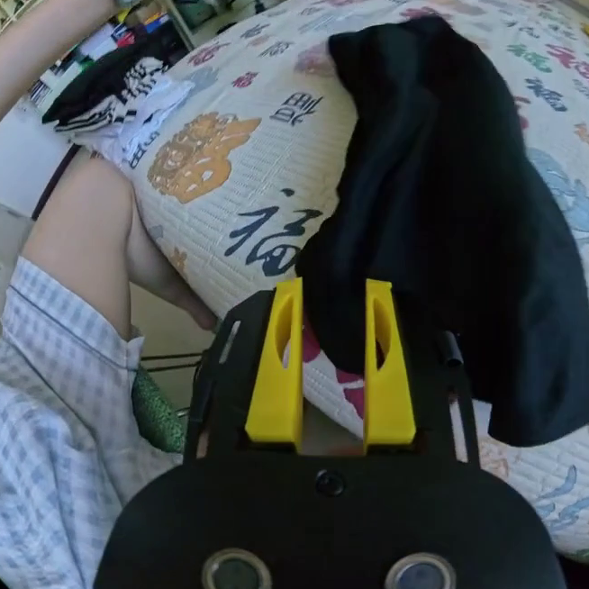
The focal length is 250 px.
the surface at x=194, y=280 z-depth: 0.324 metres
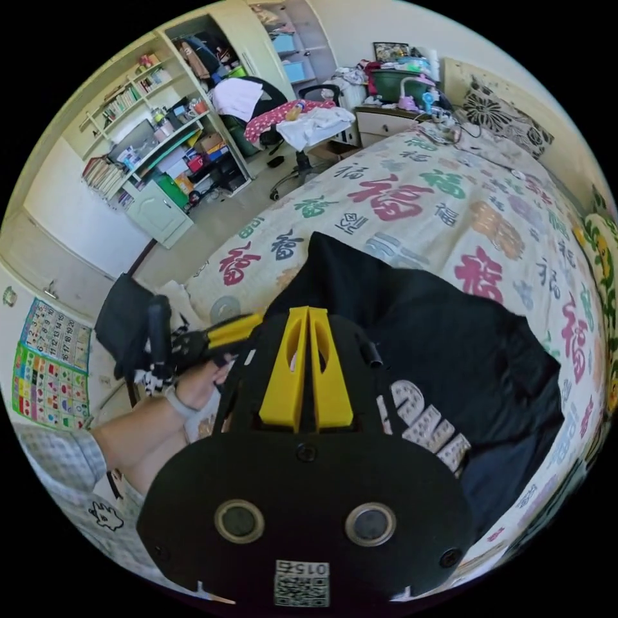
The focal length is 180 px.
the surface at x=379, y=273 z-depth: 0.306 metres
